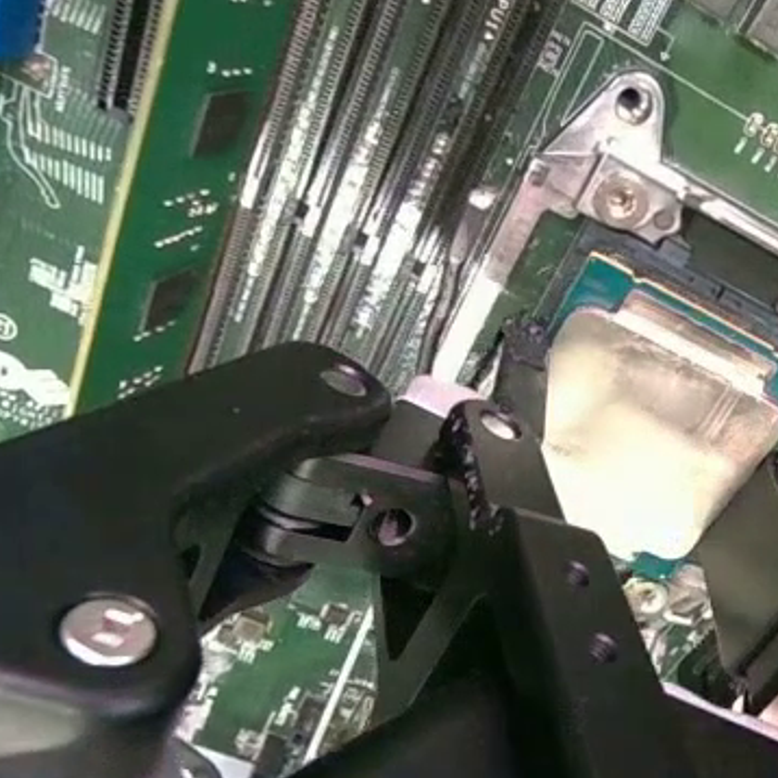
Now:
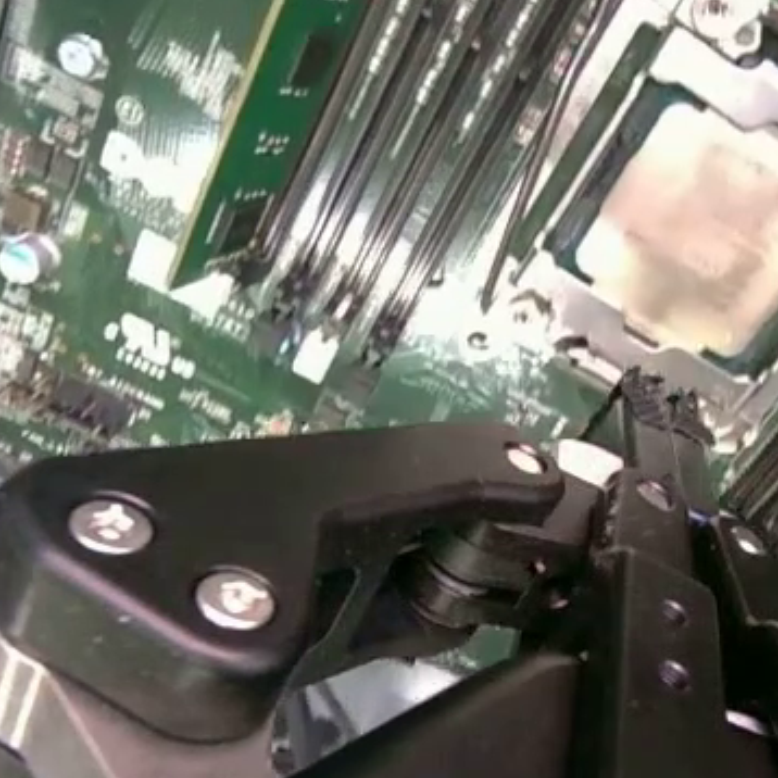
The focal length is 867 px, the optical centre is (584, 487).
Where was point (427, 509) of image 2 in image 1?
on the gripper
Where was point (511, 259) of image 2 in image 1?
hidden
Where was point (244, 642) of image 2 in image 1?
on the gripper
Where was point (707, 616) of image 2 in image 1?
on the gripper
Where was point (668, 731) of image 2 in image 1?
on the gripper
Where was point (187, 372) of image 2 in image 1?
hidden
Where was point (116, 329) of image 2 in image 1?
hidden
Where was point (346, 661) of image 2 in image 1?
on the gripper
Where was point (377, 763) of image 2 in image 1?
on the gripper
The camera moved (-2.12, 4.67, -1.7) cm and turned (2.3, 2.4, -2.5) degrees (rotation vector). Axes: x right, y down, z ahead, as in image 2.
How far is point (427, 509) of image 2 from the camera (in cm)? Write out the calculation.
Match in image 1: it moves with the camera, so can't triangulate
Estimated depth: about 9.6 cm
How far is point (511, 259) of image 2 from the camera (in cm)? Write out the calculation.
Match in image 1: hidden, so can't triangulate
Estimated depth: about 18.2 cm
